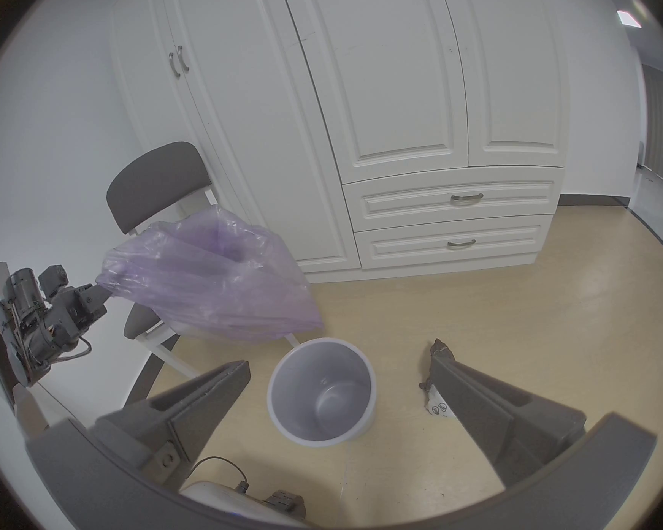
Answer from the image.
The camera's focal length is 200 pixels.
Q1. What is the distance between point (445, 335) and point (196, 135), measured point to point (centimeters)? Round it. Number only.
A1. 111

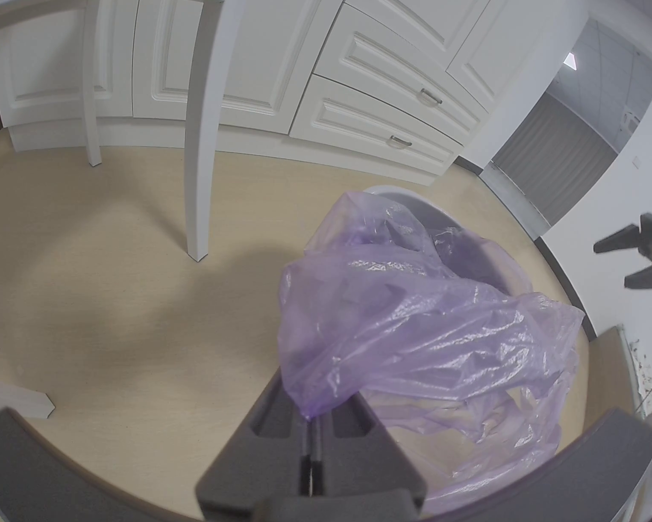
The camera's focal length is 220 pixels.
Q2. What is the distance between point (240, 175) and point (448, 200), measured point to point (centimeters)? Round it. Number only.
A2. 103

